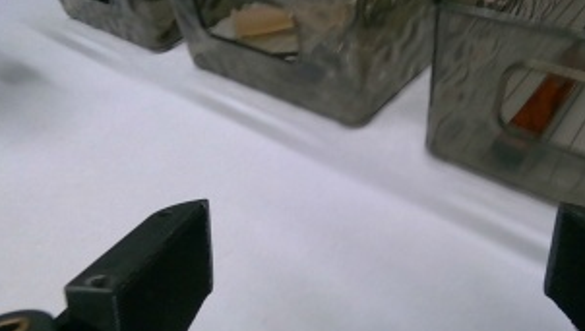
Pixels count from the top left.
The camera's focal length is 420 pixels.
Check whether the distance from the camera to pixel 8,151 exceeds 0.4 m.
nope

